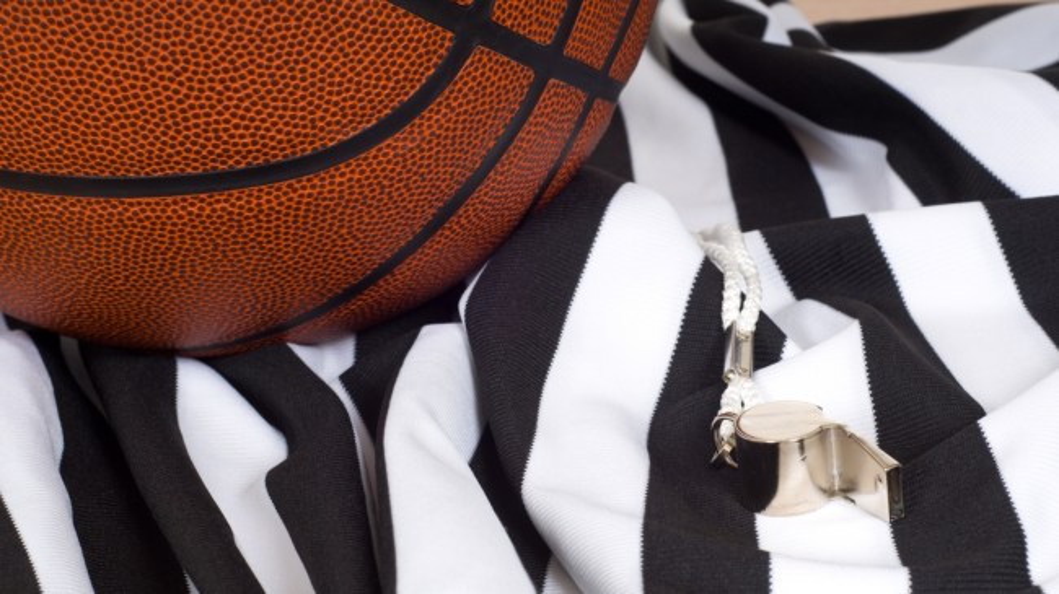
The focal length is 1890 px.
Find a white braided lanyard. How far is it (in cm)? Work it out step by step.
Location: (735, 327)
Endpoints: (733, 227), (735, 466)
Apparent span = √((735 − 733)² + (466 − 227)²) = 239 px
True span ≈ 6.7 cm
Distance from the camera = focal length × true span / apparent span = 1890 × 6.7 / 239 = 53.0 cm
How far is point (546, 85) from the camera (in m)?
0.49
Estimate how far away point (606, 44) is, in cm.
50.8
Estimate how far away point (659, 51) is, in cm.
75.6
